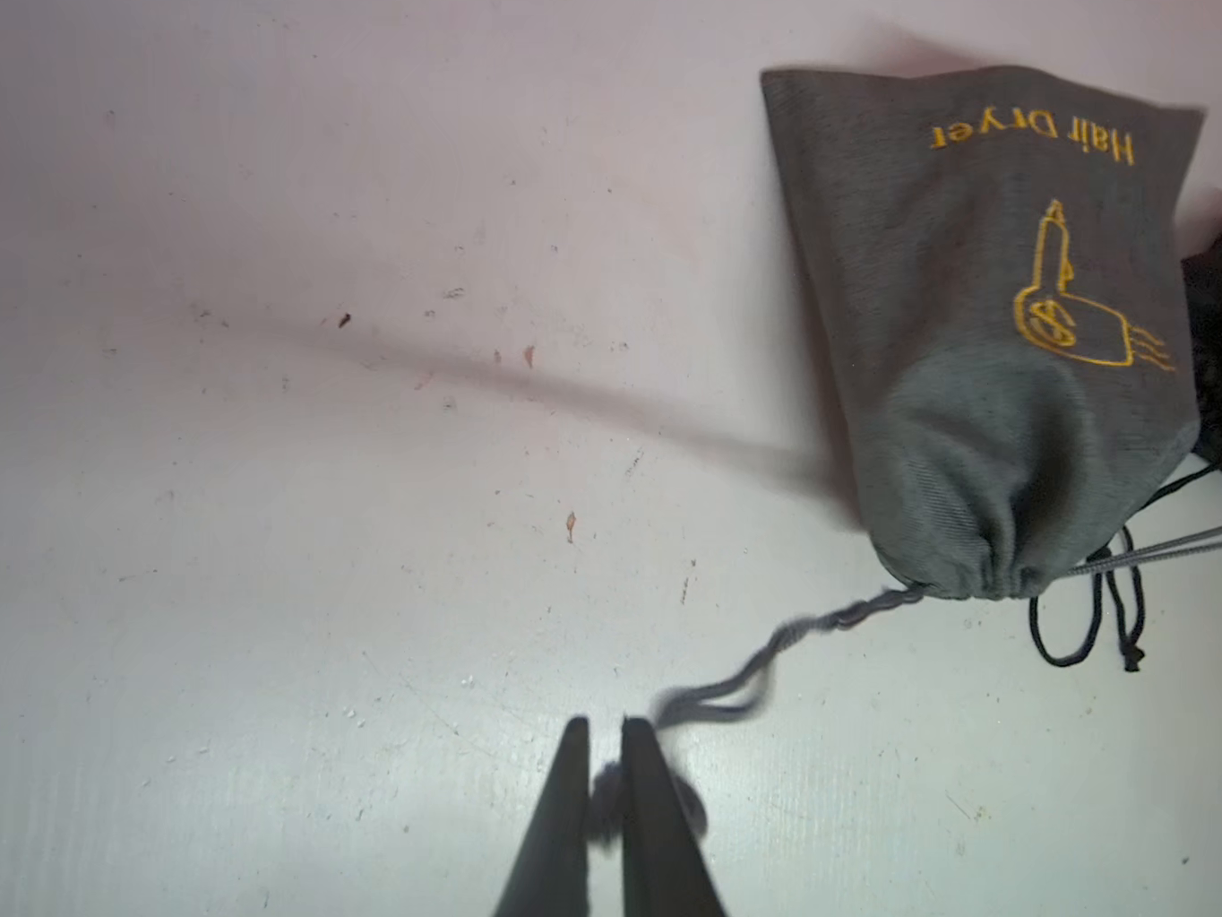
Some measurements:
Q1. Measure the width of the grey pouch at pixel (980, 194) from the image.
A1. 160 millimetres

Q2. Give me the depth of the grey pouch at pixel (980, 194).
A2. 250 millimetres

